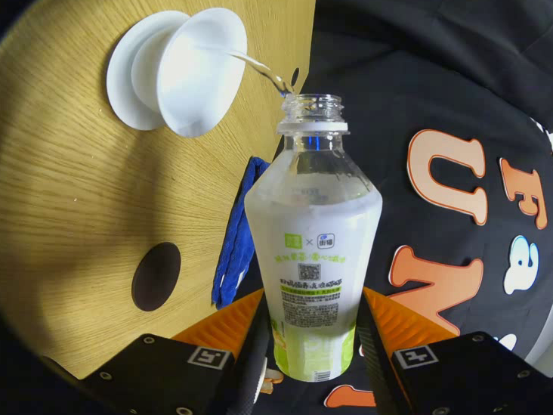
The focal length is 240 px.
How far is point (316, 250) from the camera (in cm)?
8.9
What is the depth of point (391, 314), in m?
0.101
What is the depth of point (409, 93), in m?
0.742
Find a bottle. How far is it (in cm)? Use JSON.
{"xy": [313, 200], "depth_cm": 8.7}
